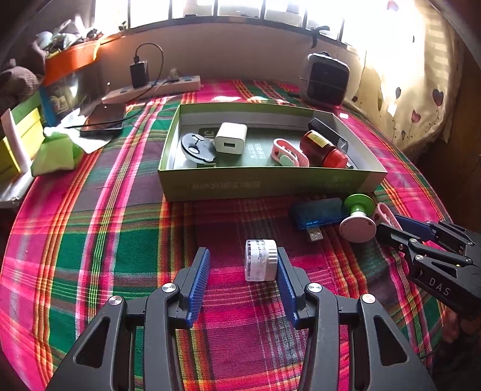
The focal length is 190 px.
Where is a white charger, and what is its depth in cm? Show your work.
Location: (229, 140)
Edges: (215, 136), (245, 140)
Apparent span = √((245 - 215)² + (140 - 136)²) = 30 px
True span ≈ 3.2 cm
Distance = focal length · true span / apparent span = 190 · 3.2 / 30 = 20.3 cm
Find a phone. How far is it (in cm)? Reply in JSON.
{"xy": [111, 112], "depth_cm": 25.4}
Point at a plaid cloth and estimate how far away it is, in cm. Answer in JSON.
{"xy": [96, 231], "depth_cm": 12.8}
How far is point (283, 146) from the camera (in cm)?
19.3
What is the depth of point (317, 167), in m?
0.145
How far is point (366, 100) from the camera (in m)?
0.482
